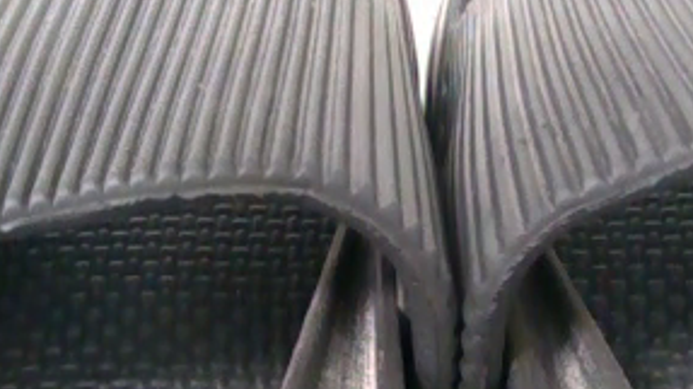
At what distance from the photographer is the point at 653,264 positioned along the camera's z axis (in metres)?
0.115

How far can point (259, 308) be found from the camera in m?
0.107

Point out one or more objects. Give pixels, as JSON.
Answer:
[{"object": "black slippers", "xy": [95, 93]}]

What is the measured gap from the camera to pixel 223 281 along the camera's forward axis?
10.9 cm

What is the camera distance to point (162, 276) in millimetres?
109
